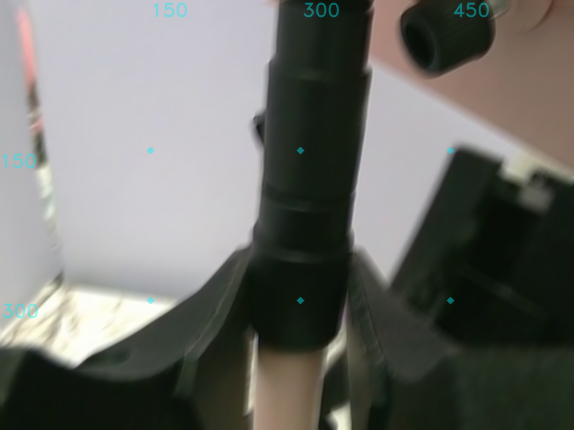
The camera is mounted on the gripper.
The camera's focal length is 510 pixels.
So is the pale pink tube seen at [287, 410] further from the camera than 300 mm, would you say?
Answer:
nope
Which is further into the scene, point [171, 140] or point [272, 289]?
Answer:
point [171, 140]
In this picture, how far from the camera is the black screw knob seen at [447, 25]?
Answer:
roughly 114 mm
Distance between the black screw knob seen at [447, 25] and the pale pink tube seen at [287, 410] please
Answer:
roughly 106 mm
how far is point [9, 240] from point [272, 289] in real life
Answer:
roughly 694 mm
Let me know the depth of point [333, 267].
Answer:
roughly 122 mm
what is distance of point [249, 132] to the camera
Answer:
roughly 682 mm
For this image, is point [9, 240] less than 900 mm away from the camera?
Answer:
yep
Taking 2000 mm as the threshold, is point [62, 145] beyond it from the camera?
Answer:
nope
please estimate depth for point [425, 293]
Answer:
roughly 192 mm
